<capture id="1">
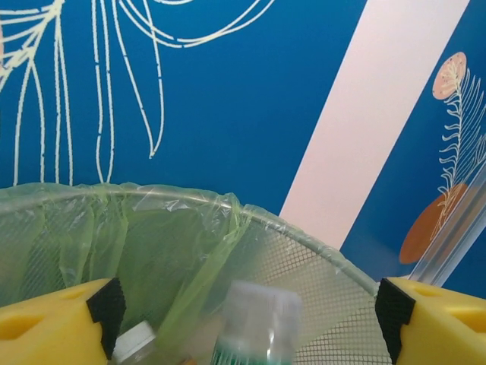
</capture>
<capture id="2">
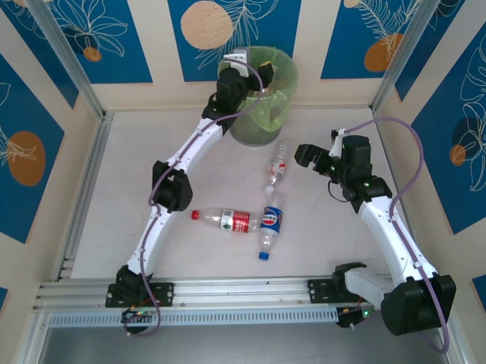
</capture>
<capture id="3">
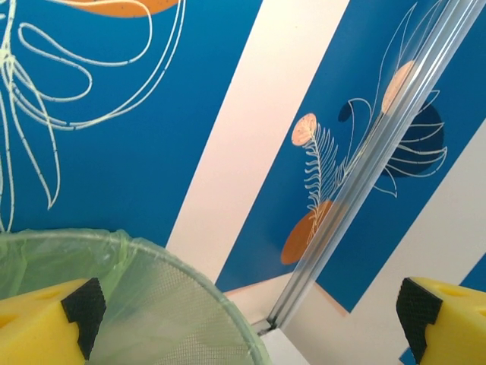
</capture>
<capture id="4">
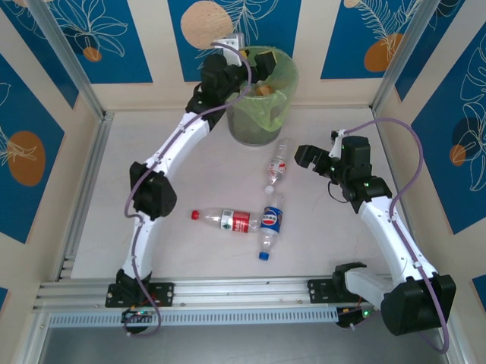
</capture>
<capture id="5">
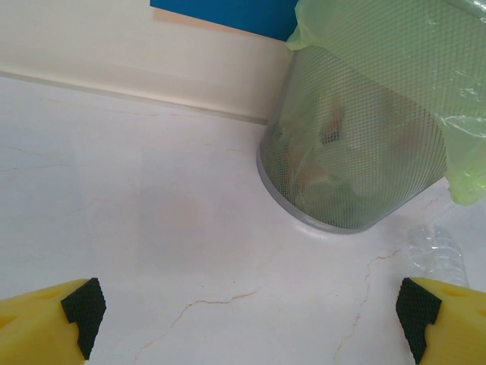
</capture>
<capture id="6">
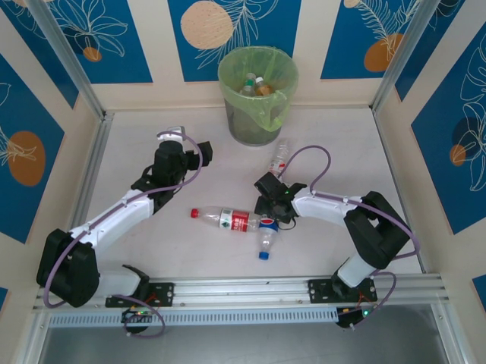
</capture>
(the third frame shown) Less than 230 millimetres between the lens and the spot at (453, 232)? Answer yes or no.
No
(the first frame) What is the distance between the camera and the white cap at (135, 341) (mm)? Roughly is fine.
231 millimetres from the camera.
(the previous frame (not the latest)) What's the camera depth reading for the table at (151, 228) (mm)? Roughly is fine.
327 millimetres.
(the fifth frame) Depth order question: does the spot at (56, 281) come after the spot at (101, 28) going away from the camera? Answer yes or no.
No
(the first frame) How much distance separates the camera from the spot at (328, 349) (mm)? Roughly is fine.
Close to 204 millimetres.
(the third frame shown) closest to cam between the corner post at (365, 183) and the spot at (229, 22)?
It's the spot at (229, 22).
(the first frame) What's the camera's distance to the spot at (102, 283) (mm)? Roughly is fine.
It's roughly 86 millimetres from the lens.
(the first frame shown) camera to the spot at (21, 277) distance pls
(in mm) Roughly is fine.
That's 164 millimetres.
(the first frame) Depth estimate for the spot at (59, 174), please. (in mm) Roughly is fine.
Close to 183 millimetres.
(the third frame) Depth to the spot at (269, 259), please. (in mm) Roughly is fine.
Approximately 561 millimetres.
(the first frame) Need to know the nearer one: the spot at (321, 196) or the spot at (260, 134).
The spot at (260, 134), by the look of it.
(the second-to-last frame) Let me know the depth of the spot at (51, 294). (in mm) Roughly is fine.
80 millimetres, roughly.
